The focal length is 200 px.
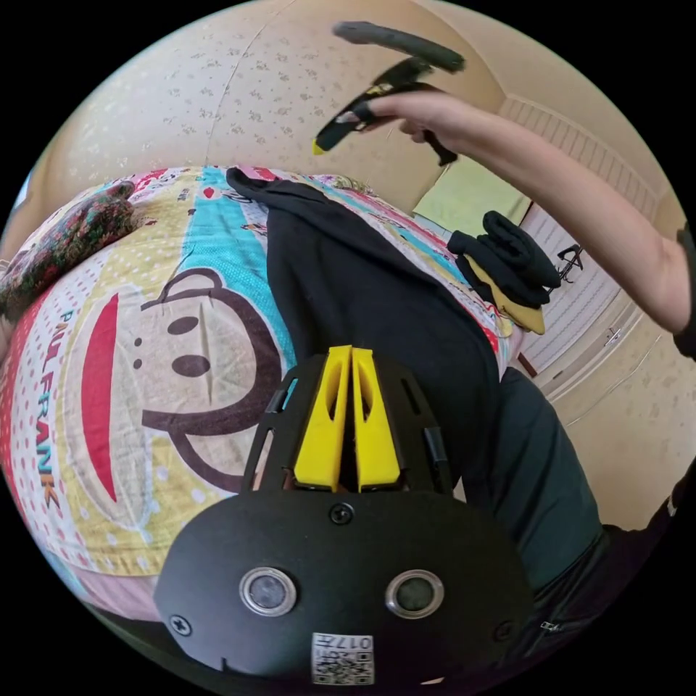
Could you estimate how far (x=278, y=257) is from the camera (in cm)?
21.8

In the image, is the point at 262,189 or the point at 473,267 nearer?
the point at 262,189

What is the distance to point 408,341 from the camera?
8.12 inches

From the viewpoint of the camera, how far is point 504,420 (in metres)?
0.311

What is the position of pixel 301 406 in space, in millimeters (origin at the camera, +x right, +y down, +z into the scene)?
(-22, 22, 84)

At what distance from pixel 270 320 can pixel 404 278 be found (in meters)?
0.217

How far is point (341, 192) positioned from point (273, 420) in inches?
52.95

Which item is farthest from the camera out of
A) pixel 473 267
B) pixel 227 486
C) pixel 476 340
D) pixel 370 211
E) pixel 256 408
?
pixel 370 211

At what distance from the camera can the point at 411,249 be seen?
56.0 cm

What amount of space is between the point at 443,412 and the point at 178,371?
218 mm

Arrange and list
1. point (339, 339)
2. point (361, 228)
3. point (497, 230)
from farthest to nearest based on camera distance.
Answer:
point (497, 230) → point (361, 228) → point (339, 339)

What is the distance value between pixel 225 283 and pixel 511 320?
697 mm

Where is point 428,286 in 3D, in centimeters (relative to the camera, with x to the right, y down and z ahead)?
(11.6, -10.4, 28.9)

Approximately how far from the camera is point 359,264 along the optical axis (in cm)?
27.4

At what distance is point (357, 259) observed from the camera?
0.281 metres

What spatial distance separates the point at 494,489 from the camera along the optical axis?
266 millimetres

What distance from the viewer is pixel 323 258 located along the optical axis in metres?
0.247

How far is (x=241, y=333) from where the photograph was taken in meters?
0.143

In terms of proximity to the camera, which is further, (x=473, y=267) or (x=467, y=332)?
(x=473, y=267)

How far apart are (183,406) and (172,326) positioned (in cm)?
7.2

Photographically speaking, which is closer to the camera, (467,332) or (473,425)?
(473,425)

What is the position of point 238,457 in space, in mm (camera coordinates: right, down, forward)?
(-61, 55, 93)

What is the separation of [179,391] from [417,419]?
135 millimetres
